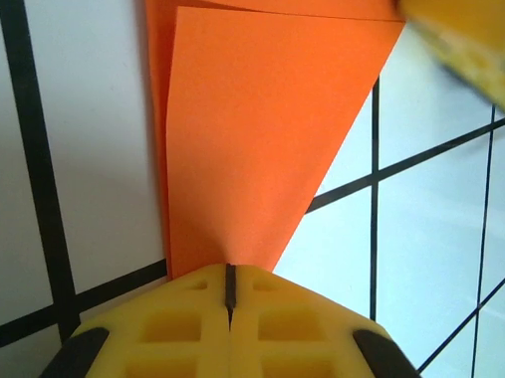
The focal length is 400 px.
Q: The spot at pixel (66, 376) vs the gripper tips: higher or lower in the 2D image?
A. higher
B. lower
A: B
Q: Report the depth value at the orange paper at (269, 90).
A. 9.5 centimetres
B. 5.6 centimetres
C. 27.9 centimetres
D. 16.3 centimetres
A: A
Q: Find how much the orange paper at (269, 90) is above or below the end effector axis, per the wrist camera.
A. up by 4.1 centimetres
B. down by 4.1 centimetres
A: A
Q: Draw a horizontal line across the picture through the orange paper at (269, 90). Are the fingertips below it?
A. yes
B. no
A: A
